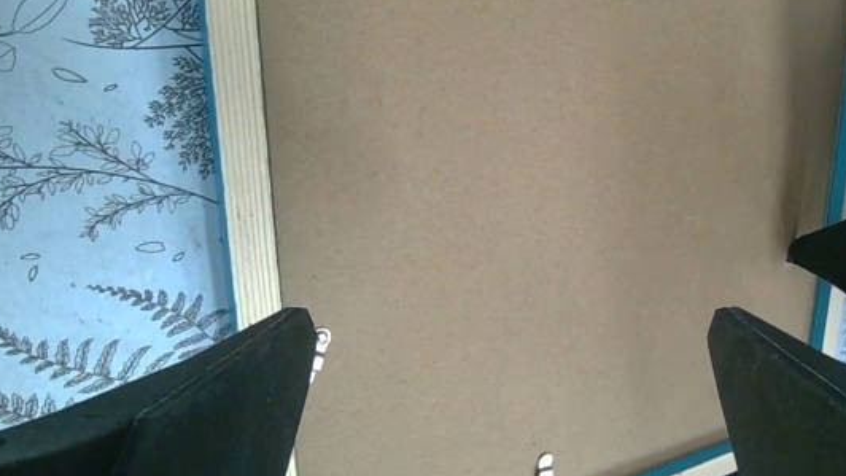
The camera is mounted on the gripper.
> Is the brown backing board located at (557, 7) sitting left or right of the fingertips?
right
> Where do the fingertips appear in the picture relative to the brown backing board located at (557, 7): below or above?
below
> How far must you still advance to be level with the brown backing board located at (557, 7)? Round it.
17 centimeters
